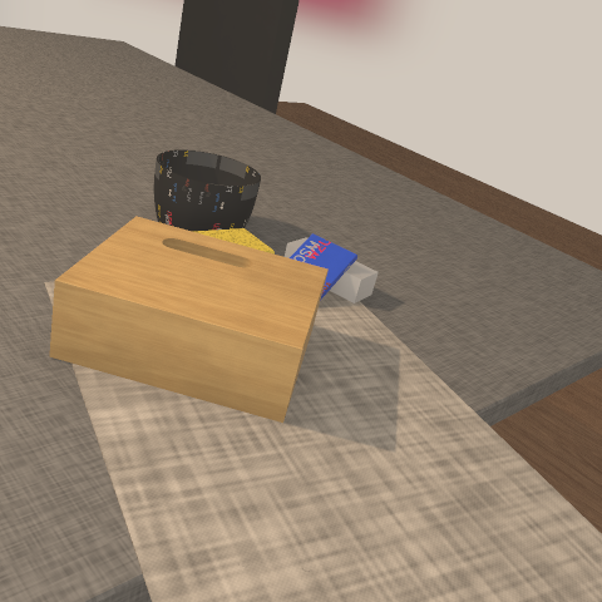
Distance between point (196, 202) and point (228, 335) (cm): 29
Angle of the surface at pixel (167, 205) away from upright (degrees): 8
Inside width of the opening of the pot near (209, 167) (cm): 11
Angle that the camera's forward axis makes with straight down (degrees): 64
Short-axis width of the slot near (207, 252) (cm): 2
